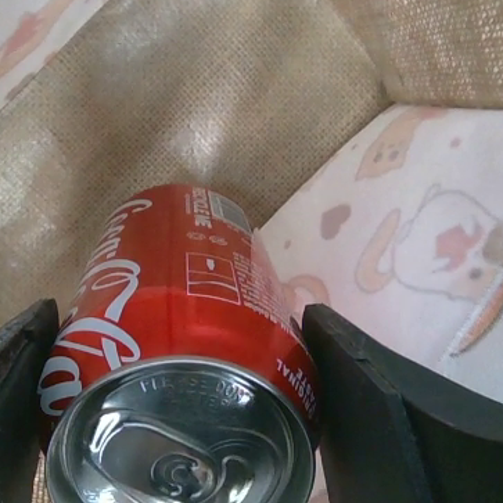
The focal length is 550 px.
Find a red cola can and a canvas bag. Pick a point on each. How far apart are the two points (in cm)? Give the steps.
Red cola can: pixel (179, 388), depth: about 9.8 cm
Canvas bag: pixel (287, 17), depth: about 23.5 cm
Difference across the image: about 12.9 cm
Depth difference = 23.5 - 9.8 = 13.7 cm
Straight-line distance = sqrt(difference across the image^2 + depth difference^2) = sqrt(12.9^2 + 13.7^2) = 18.8 cm
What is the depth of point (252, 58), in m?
0.237
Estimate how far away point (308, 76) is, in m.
0.242
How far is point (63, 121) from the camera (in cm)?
22.9
